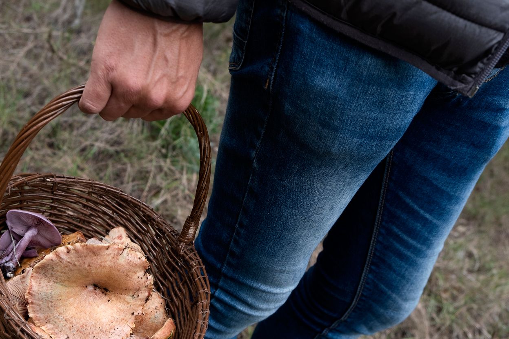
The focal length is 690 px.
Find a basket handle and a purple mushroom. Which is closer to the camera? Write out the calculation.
Basket handle: pixel (52, 115), depth ≈ 63.3 cm
Purple mushroom: pixel (25, 238), depth ≈ 80.2 cm
Depths: 63.3 < 80.2
Closer to the camera: basket handle
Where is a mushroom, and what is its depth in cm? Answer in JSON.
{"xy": [88, 295], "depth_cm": 76.7}
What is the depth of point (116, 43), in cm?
57.9
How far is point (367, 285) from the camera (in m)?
0.814
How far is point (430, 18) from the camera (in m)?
0.547
